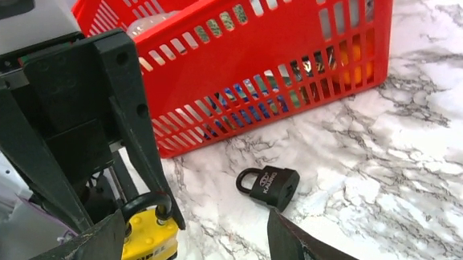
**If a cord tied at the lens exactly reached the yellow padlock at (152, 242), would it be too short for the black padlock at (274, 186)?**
Yes

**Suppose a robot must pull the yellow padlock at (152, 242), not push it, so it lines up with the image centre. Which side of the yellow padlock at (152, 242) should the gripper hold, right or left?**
Right

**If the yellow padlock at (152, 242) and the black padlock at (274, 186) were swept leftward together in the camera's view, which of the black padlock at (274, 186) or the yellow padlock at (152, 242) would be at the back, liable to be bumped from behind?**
The black padlock

